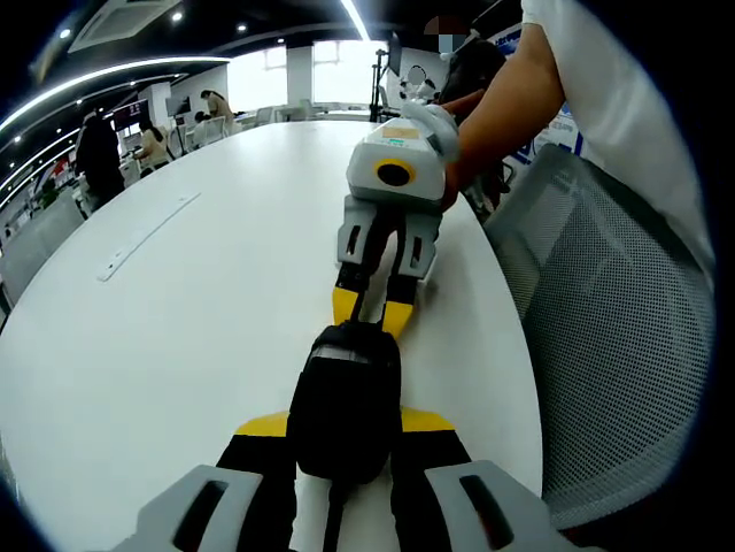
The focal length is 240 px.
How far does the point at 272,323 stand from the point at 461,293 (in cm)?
19.4

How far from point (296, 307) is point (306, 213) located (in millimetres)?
189

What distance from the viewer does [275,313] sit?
22.3 cm

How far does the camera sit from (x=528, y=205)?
0.938 ft

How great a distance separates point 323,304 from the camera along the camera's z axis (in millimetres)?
232

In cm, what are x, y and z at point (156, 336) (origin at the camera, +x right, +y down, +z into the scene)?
(-21.0, 4.7, 19.4)

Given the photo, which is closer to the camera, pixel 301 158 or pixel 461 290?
pixel 461 290

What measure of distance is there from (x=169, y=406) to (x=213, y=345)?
0.07 metres

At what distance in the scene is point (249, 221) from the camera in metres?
0.34

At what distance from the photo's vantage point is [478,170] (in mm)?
262

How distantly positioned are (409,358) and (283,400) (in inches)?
4.19

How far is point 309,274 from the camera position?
261 millimetres

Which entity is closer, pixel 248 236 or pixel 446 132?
pixel 446 132

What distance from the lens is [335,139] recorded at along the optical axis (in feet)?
2.65

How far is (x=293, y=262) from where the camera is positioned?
0.27m

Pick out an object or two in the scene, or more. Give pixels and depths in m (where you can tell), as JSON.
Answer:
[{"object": "case", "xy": [346, 397], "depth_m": 0.089}, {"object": "grey mesh chair", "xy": [597, 346]}]

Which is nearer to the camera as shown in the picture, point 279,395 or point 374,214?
point 279,395

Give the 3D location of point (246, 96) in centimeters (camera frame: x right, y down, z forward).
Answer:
(-247.0, -449.9, 383.8)
